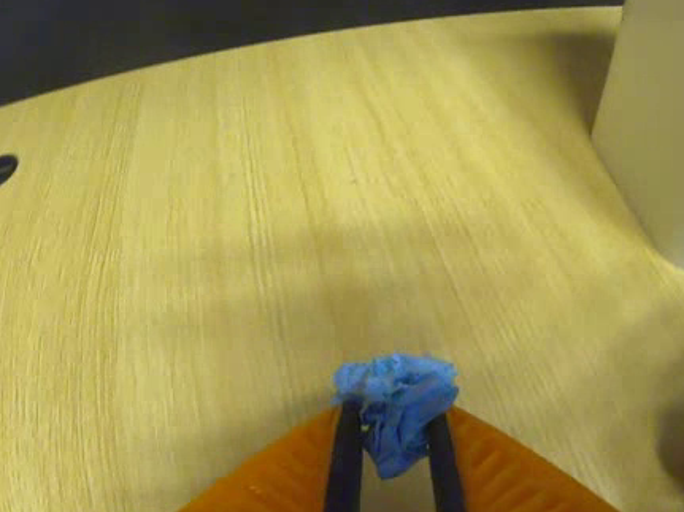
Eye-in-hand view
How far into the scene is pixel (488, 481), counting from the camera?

10.0 cm

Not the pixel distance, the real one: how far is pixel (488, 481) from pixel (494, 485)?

0.2 cm

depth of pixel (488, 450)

11.3 cm

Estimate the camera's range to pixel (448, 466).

10.8 cm

